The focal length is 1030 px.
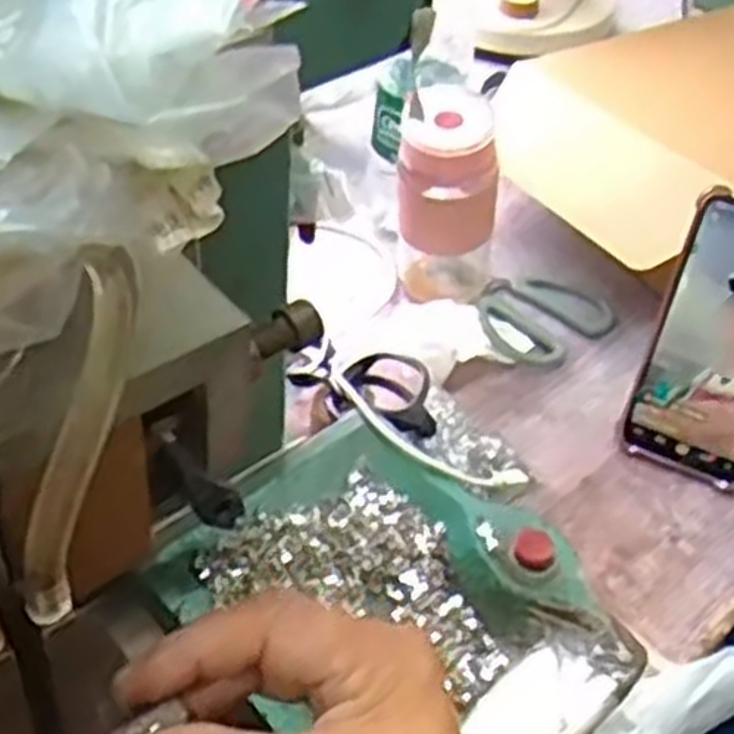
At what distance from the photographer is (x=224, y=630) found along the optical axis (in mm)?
272

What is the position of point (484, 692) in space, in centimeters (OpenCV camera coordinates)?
(5.1, 14.0, 46.1)

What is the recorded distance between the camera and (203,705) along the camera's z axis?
0.283 meters

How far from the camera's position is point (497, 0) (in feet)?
3.178

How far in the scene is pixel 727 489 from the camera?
2.053 feet

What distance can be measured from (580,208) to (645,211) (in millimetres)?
49

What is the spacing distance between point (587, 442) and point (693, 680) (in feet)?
0.532

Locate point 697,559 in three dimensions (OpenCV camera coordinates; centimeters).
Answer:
(18.8, 10.8, 59.3)

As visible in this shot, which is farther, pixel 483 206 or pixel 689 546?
pixel 483 206

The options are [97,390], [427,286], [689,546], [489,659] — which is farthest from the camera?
[427,286]

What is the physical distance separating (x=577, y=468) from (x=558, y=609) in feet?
0.553

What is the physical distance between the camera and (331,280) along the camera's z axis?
74.7cm

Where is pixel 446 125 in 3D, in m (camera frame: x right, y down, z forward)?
(0.049, -0.148, 0.620)

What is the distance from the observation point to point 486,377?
0.673 metres

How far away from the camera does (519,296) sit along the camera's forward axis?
0.737m

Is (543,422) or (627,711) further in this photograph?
(543,422)

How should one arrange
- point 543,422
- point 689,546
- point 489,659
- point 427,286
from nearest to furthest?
point 489,659 → point 689,546 → point 543,422 → point 427,286

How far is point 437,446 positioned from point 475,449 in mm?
23

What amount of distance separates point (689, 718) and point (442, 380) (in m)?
0.230

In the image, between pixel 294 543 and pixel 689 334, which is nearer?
pixel 294 543

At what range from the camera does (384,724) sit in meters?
0.271

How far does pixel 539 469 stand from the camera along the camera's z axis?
0.631 metres

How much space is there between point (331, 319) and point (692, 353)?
247 mm
